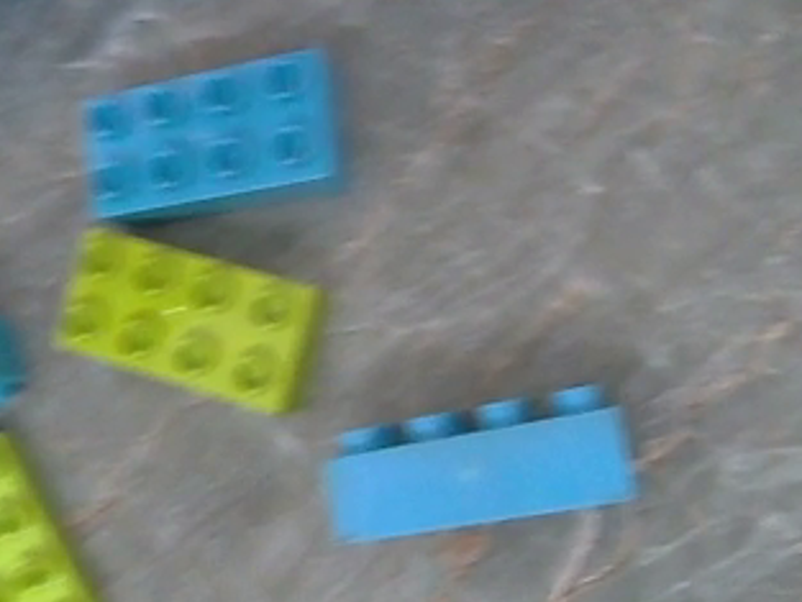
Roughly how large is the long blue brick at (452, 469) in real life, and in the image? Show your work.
True size: about 6.4 cm
Edge pixels: (327, 490), (628, 440)
Size in the image = sqrt((628 - 327)^2 + (490 - 440)^2) = 305 px
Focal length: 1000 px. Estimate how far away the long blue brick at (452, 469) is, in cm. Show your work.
Distance = focal length * true size / size in the image = 1000 * 6.4 / 305 = 21.0 cm
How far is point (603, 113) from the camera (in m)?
0.234
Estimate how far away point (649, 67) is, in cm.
23.0
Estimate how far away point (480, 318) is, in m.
0.242
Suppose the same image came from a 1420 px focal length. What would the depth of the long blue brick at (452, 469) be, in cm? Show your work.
Distance = focal length * true size / size in the image = 1420 * 6.4 / 305 = 29.8 cm
